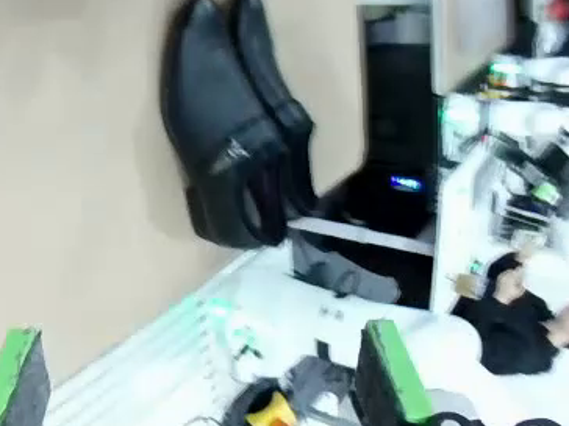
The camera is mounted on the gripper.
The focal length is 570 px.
Is the spot at pixel x=193, y=16 in excess of 0.7 m from the lens? (Y/N)
N
is the spot at pixel x=22, y=264 more distant from the lens than the spot at pixel x=325, y=188
(Y/N)
N
If I'm looking through this camera, how far away is the spot at pixel x=329, y=24 in meters?
0.807
Estimate the camera's range to the spot at pixel x=75, y=150. Answer in meters.
0.466
